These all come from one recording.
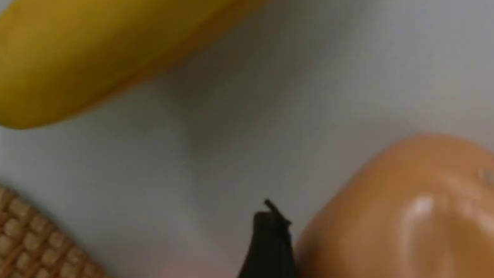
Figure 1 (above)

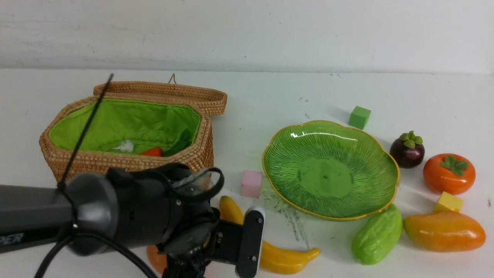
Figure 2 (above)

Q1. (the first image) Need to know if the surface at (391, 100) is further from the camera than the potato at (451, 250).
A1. Yes

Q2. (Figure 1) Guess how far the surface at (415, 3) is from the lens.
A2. The surface at (415, 3) sits about 4.7 inches away.

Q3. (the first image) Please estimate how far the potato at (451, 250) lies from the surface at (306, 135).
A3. Roughly 1.9 inches.

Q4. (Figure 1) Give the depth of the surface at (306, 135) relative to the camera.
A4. I'd say 5.4 inches.

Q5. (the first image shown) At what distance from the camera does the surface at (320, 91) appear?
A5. Depth: 5.2 inches.

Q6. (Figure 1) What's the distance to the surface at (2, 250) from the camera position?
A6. 6.0 inches from the camera.

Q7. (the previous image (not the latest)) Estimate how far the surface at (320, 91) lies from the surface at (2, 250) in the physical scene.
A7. 3.7 inches or so.

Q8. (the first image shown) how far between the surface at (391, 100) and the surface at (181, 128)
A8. Just about 2.1 inches.

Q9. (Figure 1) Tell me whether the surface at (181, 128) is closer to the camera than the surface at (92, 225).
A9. Yes

